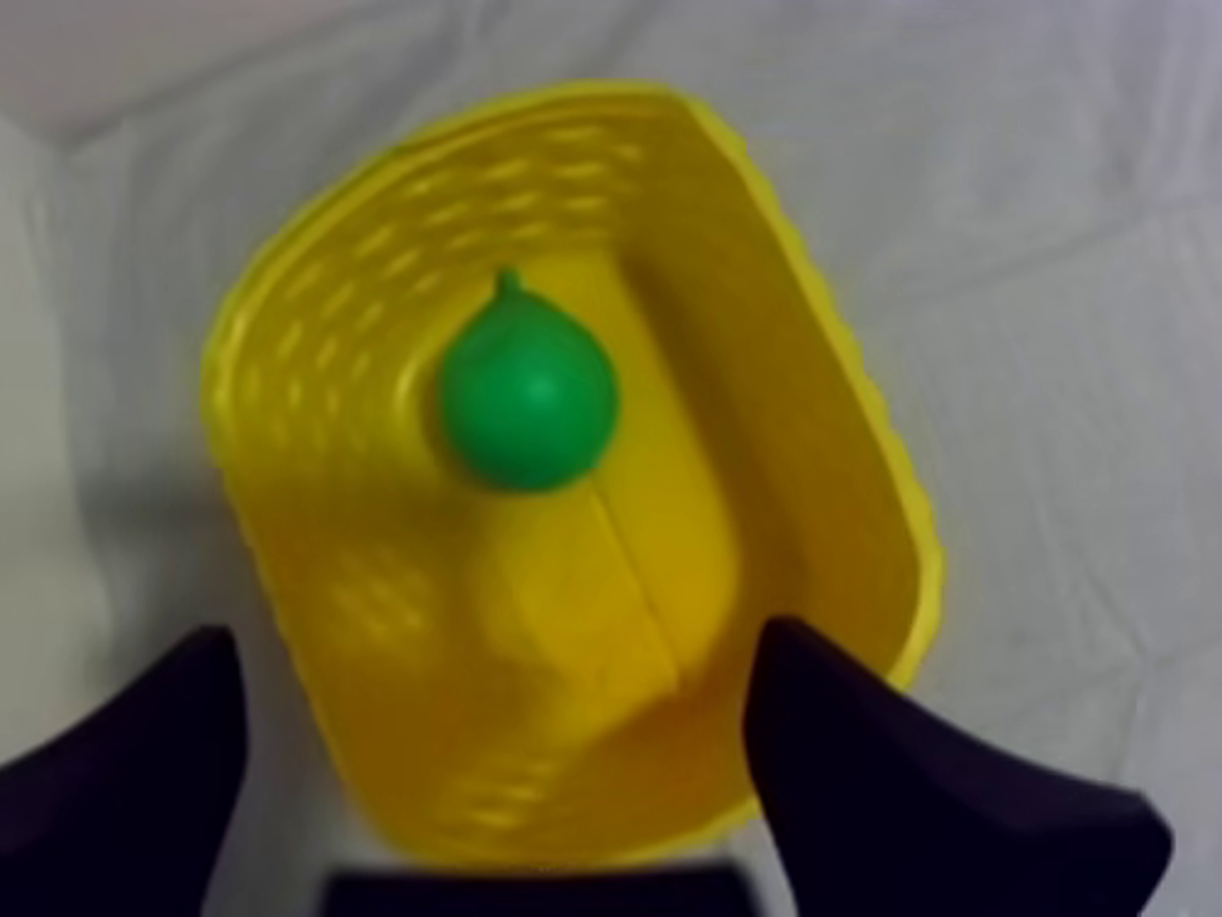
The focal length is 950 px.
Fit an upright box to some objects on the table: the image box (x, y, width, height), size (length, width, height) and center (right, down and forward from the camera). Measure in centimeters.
yellow plastic basket: [202, 83, 740, 785], [23.7, 19.3, 11.6], [-1.3, 1.0, 33.1] cm

